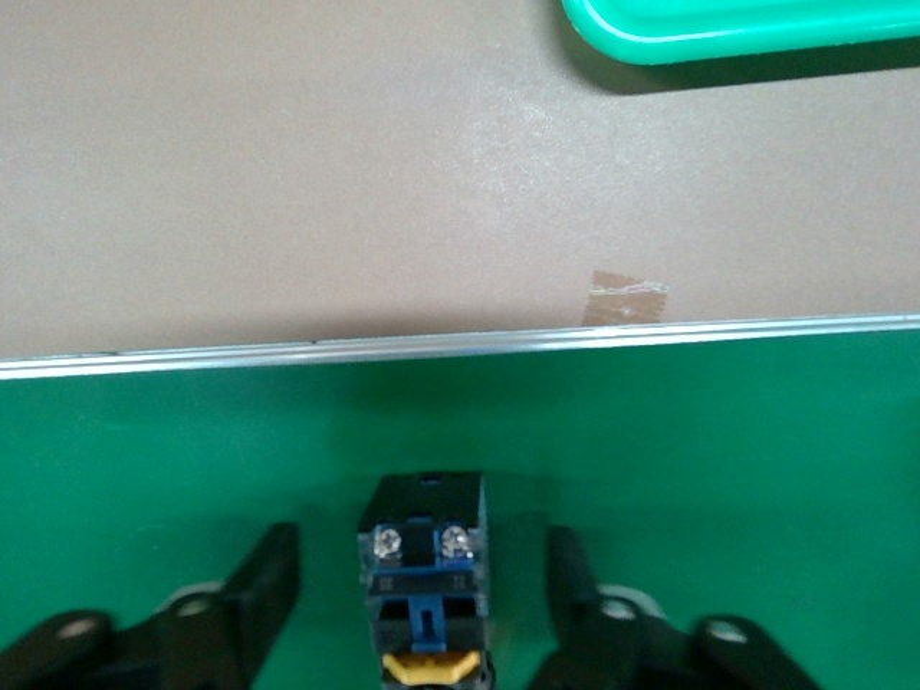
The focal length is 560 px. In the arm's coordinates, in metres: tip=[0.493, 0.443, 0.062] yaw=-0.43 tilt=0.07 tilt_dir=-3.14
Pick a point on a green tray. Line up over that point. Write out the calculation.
Green tray: at (643, 32)
Going straight down, the gripper lands at: (426, 549)
Gap right in the image ~ 0.070 m
Gap up in the image ~ 0.156 m
Image right, in the arm's axes = (cos(yaw), sin(yaw)) = (cos(-0.43), sin(-0.43)) = (0.909, -0.417)
Image up, in the arm's axes = (-sin(yaw), cos(yaw)) = (0.417, 0.909)
Move = gap right * image right + gap up * image up = 0.070 * (0.909, -0.417) + 0.156 * (0.417, 0.909) = (0.129, 0.113) m
Goal = tip + move = (0.493, 0.443) + (0.129, 0.113) = (0.622, 0.556) m
Length of the move = sqrt(0.129**2 + 0.113**2) = 0.171 m
Lined up before the move (within 0.02 m)? 0.171 >= 0.02, so no
